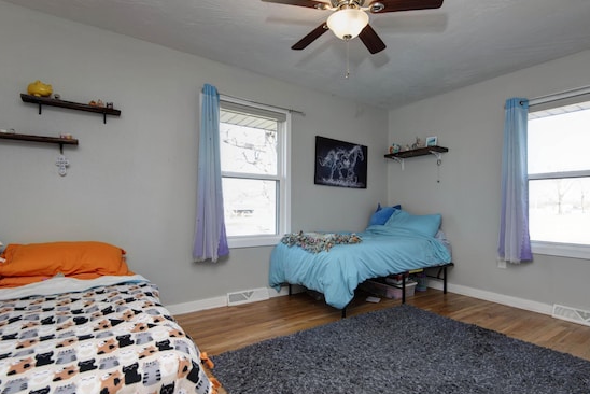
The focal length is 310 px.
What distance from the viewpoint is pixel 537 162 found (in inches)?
125

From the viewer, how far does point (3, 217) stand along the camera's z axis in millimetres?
2375

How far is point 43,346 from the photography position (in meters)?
1.28

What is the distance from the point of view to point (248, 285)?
3.44m

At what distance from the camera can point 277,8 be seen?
7.71 feet

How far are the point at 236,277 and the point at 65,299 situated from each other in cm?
169

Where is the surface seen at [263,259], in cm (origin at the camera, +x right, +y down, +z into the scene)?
(-36, 74, 356)

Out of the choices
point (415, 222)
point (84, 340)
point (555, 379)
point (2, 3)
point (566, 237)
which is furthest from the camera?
point (415, 222)

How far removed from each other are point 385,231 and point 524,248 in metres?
1.47

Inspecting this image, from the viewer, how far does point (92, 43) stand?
8.92 ft

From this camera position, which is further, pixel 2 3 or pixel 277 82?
pixel 277 82

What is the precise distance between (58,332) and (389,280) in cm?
314

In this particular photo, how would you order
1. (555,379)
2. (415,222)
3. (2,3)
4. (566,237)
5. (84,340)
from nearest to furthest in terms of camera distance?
(84,340)
(555,379)
(2,3)
(566,237)
(415,222)

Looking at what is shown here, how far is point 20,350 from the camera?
4.06 ft

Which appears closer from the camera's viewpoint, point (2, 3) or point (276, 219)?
point (2, 3)

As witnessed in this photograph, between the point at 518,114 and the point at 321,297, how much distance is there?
2884 millimetres

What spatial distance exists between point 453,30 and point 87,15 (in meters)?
3.00

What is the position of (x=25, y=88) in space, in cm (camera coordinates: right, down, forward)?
(-208, -84, 247)

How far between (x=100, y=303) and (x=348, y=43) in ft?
9.10

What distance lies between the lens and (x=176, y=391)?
1.18 meters

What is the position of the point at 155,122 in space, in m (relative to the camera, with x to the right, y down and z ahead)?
(-1.32, -0.71, 2.99)

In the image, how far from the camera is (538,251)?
3.07m

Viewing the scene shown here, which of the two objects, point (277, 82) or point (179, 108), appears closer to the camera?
point (179, 108)
